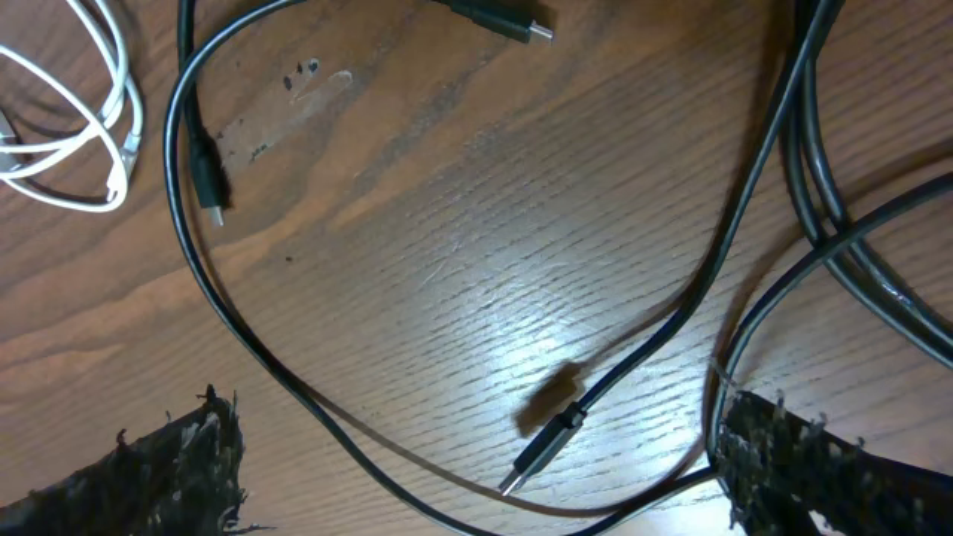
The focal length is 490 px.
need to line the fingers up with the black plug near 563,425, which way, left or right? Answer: right
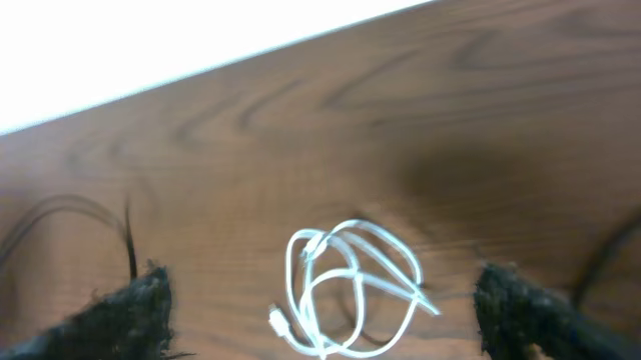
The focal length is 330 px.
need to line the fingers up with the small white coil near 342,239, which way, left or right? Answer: right
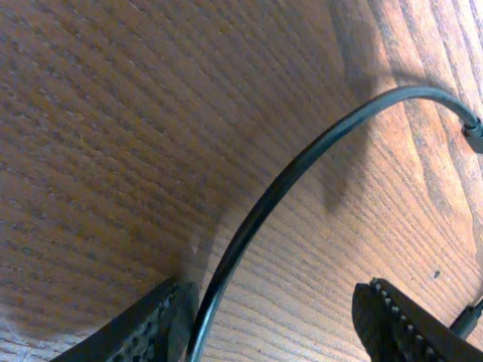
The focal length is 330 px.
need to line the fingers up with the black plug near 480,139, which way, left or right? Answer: right
